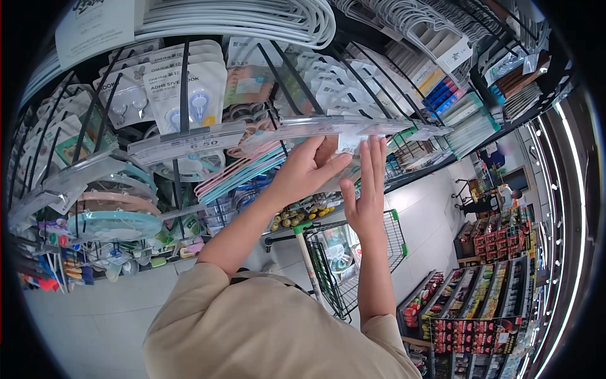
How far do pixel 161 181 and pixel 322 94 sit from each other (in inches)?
31.09

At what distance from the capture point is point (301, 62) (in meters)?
0.322

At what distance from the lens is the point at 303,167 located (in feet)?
0.902

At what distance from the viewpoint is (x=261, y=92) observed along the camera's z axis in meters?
0.391

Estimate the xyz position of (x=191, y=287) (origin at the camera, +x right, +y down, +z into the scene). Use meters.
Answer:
(-0.186, 0.152, 0.253)

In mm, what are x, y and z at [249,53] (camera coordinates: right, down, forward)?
(-104, -265, 283)

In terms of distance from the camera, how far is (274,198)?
0.983 ft

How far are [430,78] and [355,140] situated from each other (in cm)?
47.3

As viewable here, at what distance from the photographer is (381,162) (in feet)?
0.979

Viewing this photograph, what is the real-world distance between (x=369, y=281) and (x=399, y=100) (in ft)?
1.551

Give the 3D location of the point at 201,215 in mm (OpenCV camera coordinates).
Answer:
(-499, 100, 846)

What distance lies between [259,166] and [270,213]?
359 mm

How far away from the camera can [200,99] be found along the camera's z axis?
25.6cm

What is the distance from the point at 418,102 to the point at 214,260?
2.171 ft

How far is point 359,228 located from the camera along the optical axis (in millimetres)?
314

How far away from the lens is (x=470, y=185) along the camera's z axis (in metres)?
3.251

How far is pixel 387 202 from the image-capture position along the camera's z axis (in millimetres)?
2468
